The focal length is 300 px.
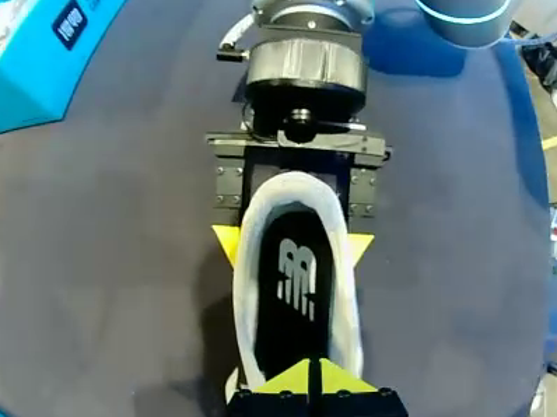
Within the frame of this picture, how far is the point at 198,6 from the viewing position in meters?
0.327

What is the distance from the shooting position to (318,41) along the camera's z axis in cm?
13.2

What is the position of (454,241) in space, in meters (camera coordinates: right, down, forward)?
(0.178, 0.030, 0.263)

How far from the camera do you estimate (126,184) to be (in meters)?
0.271

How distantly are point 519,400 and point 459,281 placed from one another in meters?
0.205

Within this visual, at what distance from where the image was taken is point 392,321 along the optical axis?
24.5 cm

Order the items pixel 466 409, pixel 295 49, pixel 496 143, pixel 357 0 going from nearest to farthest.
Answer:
pixel 295 49
pixel 357 0
pixel 466 409
pixel 496 143

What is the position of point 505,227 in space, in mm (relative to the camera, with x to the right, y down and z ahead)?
(259, 14, 267)

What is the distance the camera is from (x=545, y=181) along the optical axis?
0.926ft

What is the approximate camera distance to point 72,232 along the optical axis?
260 millimetres

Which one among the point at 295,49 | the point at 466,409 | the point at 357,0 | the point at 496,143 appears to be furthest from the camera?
the point at 496,143

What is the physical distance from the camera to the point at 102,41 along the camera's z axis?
1.038ft

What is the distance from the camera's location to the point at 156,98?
0.292m

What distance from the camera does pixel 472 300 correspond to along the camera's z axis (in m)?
0.249

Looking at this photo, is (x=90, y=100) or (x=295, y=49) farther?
(x=90, y=100)

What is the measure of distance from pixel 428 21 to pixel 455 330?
32.5 cm

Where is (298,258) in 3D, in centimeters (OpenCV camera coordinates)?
(1.5, 3.7, 21.7)

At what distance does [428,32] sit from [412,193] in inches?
10.06

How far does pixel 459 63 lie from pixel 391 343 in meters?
0.368

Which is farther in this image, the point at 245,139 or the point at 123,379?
the point at 123,379

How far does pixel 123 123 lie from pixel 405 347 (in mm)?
371

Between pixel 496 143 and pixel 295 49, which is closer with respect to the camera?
pixel 295 49

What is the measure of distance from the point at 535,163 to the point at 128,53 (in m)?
0.554
